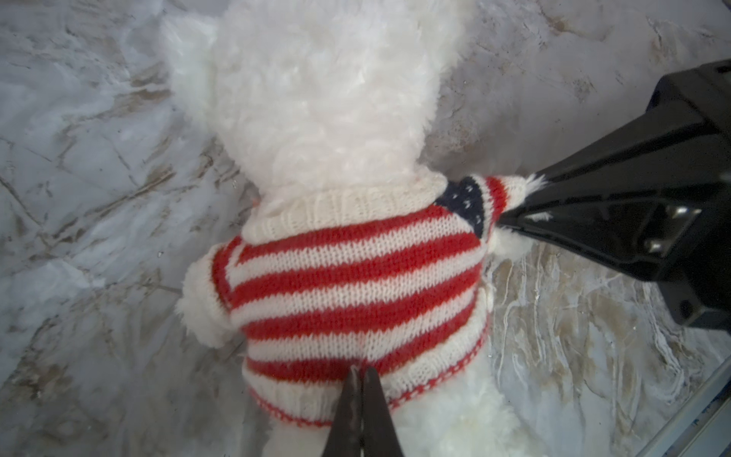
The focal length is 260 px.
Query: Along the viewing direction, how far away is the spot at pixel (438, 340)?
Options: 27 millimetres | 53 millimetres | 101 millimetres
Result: 101 millimetres
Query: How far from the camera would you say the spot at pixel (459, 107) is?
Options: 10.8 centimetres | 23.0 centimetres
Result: 23.0 centimetres
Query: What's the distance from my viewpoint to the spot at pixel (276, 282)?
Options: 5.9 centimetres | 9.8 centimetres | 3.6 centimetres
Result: 9.8 centimetres
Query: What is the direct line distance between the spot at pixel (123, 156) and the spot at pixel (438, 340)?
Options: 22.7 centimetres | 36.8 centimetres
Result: 22.7 centimetres
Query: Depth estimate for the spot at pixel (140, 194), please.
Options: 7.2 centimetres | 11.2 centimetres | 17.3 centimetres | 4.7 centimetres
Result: 17.3 centimetres
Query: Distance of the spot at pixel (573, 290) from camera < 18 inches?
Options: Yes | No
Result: Yes
